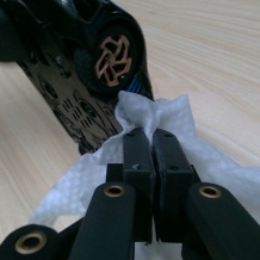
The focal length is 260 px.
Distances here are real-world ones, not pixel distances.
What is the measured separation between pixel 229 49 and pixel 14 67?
0.29 m

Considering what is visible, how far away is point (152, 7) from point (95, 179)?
320mm

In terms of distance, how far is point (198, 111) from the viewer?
0.22 meters

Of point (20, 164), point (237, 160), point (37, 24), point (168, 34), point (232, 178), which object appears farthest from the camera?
point (168, 34)

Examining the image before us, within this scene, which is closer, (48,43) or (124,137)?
(124,137)

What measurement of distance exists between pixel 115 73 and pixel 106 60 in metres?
0.02

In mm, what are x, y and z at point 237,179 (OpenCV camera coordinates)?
(39, 18, 95)

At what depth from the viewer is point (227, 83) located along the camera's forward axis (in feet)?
0.75

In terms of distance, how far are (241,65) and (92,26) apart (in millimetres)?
174

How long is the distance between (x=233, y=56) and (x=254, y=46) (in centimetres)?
2.3

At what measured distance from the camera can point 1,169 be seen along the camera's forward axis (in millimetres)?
244

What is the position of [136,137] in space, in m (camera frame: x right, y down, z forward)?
(0.002, 0.003, 0.100)

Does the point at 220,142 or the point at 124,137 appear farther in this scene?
the point at 220,142

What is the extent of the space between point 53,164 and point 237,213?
0.19 meters

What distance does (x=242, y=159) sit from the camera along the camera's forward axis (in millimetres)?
179

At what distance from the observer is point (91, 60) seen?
10.7cm

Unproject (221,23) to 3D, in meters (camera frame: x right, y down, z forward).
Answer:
(0.101, -0.118, 0.289)

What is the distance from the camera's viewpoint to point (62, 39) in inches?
4.69

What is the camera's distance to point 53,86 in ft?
0.53

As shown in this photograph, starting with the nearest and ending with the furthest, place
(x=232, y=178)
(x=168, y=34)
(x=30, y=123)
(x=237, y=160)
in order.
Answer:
(x=232, y=178) < (x=237, y=160) < (x=30, y=123) < (x=168, y=34)

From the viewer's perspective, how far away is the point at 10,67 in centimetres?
38.1

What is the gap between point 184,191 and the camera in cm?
7.5

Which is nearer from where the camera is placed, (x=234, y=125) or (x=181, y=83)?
(x=234, y=125)
